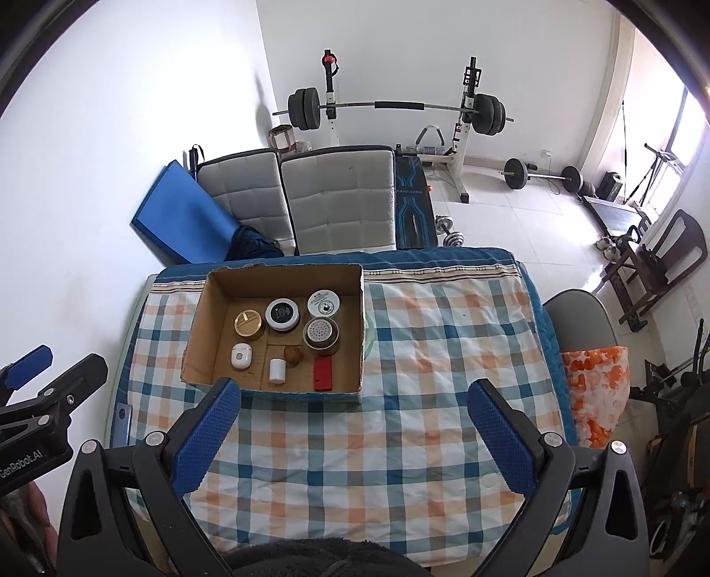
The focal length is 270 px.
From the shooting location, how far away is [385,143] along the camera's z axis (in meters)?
2.007

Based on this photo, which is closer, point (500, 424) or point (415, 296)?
point (500, 424)

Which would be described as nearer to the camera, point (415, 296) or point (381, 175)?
point (415, 296)

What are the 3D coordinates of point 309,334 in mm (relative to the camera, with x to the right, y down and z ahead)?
(-81, 62, 514)

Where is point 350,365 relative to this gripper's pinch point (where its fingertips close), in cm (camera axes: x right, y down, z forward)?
(-0.5, 9.0, 41.1)

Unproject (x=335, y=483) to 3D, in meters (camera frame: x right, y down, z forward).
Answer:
(-0.031, 0.327, 0.416)

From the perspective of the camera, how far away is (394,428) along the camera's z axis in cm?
47.0

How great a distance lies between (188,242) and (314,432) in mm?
804

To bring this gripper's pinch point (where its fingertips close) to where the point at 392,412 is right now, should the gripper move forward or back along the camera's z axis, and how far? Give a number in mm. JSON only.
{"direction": "forward", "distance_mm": 358}

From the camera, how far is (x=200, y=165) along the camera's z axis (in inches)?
35.52

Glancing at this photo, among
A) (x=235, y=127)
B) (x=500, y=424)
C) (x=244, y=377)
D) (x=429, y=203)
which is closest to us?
(x=500, y=424)

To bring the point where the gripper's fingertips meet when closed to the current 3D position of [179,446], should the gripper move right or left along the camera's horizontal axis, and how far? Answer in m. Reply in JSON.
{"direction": "left", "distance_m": 0.056}

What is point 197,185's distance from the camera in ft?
2.854

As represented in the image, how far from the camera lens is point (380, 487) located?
408mm

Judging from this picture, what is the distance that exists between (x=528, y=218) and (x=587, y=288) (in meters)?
0.735

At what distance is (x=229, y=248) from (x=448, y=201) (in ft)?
5.218

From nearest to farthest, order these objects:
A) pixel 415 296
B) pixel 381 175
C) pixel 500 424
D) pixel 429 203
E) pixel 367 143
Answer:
pixel 500 424 < pixel 415 296 < pixel 381 175 < pixel 429 203 < pixel 367 143

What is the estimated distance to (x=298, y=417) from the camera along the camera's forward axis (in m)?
0.486

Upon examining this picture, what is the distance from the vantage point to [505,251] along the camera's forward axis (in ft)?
2.096

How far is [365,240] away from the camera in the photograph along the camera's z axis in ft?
3.571

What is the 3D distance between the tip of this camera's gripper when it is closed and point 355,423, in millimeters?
399

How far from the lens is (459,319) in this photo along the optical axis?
57.5 cm

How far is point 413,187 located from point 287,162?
115.2 centimetres

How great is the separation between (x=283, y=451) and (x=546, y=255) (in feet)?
6.561

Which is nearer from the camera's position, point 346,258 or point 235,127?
point 346,258

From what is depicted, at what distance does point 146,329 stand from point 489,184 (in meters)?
2.525

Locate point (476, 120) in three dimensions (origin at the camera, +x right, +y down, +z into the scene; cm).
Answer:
(88.9, -129.2, 148.9)
